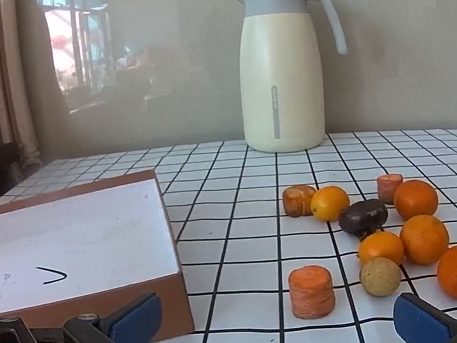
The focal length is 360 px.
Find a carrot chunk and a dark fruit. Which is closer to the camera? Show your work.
Carrot chunk: pixel (311, 291), depth ≈ 21.4 cm
Dark fruit: pixel (363, 218), depth ≈ 28.9 cm
Depths: 21.4 < 28.9
Closer: carrot chunk
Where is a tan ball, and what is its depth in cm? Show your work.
Location: (381, 276)
Edge pixels: (359, 277), (401, 277)
Size in the image = 401 - 359 = 42 px
Physical size ≈ 2.8 cm
Distance = focal length · physical size / size in the image = 360 · 2.8 / 42 = 24.0 cm
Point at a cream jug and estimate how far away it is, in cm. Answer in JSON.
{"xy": [282, 70], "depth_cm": 49.5}
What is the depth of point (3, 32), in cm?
51.1
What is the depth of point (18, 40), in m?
0.567
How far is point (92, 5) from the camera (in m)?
0.555
